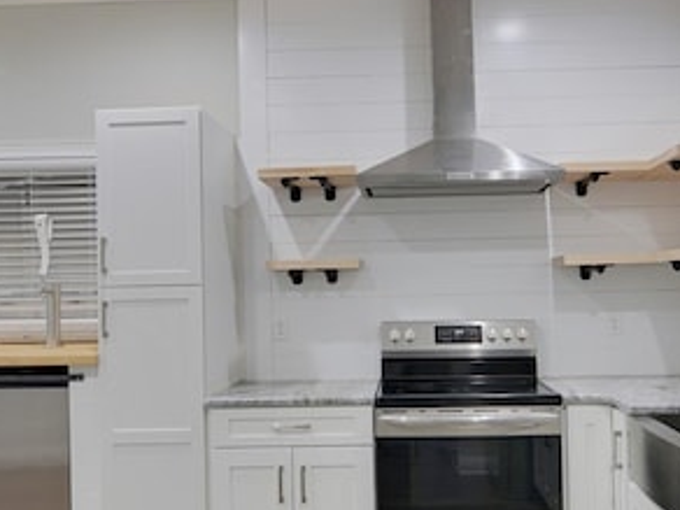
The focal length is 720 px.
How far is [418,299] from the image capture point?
3.62 meters

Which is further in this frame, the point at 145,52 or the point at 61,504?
the point at 145,52

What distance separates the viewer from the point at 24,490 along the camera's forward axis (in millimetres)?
3251

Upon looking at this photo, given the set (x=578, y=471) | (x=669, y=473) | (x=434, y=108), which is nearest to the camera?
(x=669, y=473)

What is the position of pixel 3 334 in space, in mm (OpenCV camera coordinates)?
(-1753, 419, 3914)

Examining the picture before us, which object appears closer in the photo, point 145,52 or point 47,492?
point 47,492

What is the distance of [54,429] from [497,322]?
2.07 m

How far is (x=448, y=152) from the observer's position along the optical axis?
10.9ft

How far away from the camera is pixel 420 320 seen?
3.56m

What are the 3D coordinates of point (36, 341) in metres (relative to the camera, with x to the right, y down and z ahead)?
(-1.57, 0.45, 3.88)

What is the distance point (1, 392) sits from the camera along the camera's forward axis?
3.29 m

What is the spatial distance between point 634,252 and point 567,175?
59 centimetres

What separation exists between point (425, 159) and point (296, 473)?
1.50 metres

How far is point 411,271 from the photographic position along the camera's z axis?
3.63 metres

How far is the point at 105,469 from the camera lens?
10.3 ft

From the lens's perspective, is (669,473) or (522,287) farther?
(522,287)

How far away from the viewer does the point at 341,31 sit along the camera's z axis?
3.71 metres

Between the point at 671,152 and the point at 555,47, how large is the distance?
99 cm

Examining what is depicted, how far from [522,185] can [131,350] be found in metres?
1.93

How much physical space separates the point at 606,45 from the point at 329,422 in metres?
2.34

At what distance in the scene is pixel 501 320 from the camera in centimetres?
349

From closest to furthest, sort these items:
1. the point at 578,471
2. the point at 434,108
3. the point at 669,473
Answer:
the point at 669,473, the point at 578,471, the point at 434,108

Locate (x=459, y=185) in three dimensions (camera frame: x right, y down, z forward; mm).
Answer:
(566, -324, 3310)
